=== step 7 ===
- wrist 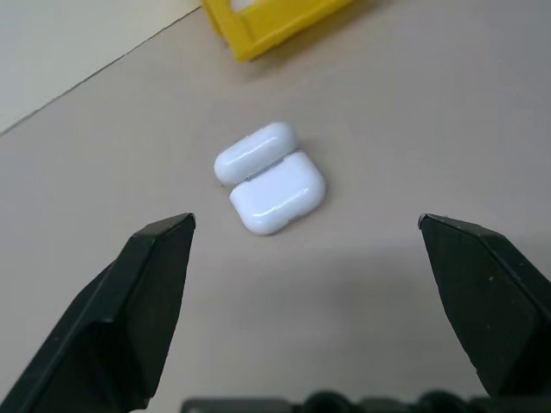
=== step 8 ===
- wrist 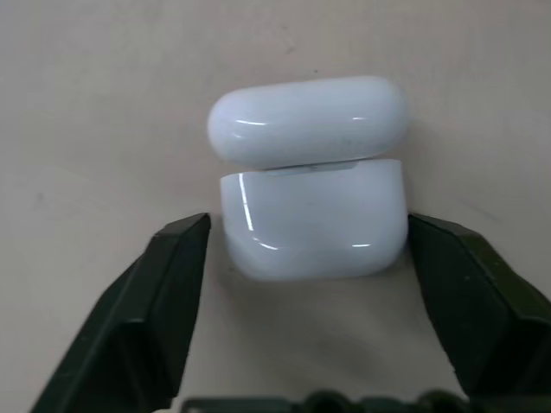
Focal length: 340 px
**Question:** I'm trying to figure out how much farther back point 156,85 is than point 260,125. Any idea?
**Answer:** Looks like 3.4 centimetres.

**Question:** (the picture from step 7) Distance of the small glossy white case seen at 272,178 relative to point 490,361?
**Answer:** Best guess: 12.4 centimetres.

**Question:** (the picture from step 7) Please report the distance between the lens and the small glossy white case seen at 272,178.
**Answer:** I'd estimate 17.6 centimetres.

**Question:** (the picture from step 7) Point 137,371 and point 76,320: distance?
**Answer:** I get 1.5 centimetres.

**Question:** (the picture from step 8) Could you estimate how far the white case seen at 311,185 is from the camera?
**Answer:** It's about 8.4 centimetres away.

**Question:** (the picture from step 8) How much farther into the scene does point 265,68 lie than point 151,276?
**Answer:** Estimated 4.4 centimetres.

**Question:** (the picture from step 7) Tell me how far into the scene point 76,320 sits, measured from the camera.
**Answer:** The depth is 5.9 centimetres.

